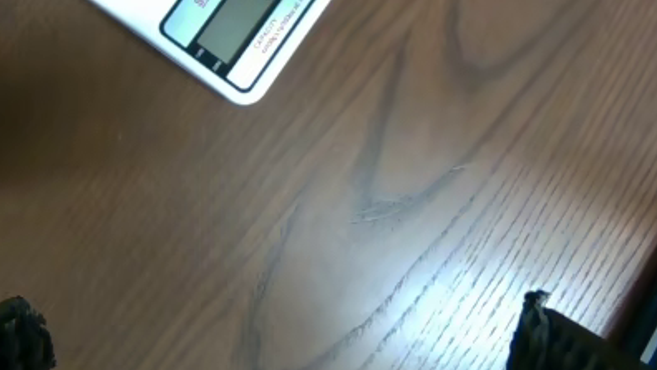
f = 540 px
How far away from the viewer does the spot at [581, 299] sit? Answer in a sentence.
In this image, the depth of the spot at [581, 299] is roughly 33.3 centimetres.
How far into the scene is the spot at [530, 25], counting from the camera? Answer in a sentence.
The depth of the spot at [530, 25] is 32.1 centimetres.
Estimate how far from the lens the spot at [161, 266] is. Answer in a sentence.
The picture puts the spot at [161, 266] at a depth of 27.9 centimetres.
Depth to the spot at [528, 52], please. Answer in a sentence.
The distance from the camera to the spot at [528, 52] comes out to 32.2 centimetres.
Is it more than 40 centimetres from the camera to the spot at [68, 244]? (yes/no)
No
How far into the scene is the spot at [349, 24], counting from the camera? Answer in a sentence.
The depth of the spot at [349, 24] is 29.8 centimetres.
